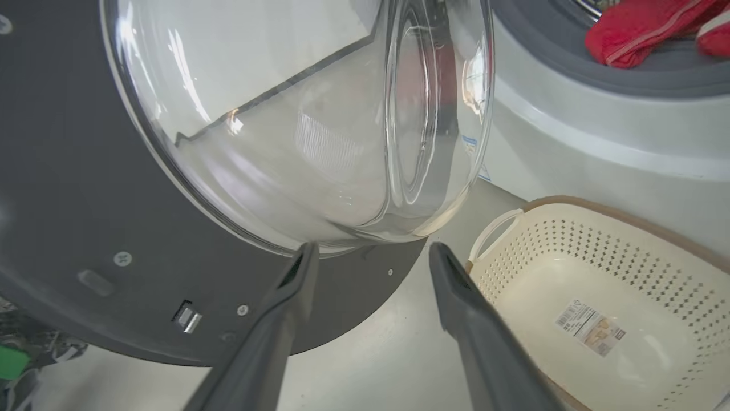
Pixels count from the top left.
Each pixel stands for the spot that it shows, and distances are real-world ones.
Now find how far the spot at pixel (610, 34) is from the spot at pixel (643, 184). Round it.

about 17 cm

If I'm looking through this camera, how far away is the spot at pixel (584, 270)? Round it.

about 45 cm

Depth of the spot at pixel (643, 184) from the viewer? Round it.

about 30 cm

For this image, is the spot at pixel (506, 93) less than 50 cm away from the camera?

yes

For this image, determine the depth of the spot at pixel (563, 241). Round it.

about 43 cm

